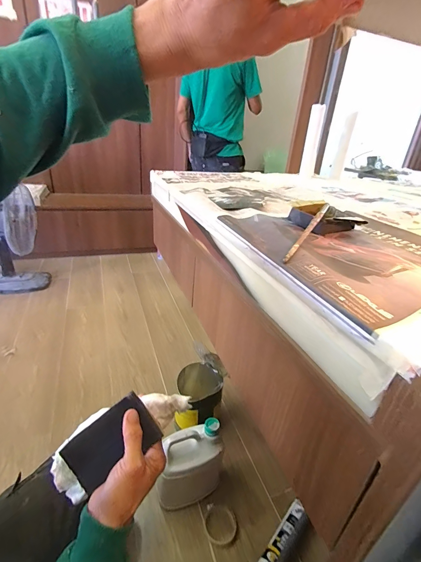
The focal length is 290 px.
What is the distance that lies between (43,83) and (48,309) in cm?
148.2

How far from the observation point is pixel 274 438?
35.7 cm

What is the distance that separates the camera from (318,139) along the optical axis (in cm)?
93.6

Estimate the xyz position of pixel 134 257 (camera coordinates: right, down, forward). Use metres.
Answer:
(-0.578, -0.182, 2.195)

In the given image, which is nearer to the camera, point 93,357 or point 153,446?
point 153,446

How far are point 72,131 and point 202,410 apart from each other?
0.84 meters

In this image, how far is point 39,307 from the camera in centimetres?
150.4

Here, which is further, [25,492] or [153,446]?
[25,492]

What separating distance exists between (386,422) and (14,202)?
6.628 ft

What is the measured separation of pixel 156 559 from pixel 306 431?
0.64 metres

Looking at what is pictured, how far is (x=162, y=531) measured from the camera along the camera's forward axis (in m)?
0.71

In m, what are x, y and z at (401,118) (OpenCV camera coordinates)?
(1.454, -1.238, 2.197)

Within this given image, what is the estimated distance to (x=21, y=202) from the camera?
1.71m

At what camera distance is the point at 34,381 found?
43.56 inches

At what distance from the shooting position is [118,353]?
133.1 cm

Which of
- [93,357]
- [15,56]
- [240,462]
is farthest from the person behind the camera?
[93,357]

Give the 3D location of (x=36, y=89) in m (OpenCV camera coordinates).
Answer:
(-0.139, -0.153, 0.230)

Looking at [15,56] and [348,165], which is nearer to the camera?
[15,56]

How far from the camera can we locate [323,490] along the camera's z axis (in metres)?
0.28

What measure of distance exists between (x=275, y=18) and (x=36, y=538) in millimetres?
757

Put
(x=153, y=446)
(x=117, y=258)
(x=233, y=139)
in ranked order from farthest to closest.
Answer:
1. (x=117, y=258)
2. (x=233, y=139)
3. (x=153, y=446)

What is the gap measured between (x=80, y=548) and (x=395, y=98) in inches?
114.59

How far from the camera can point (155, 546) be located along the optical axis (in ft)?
2.25
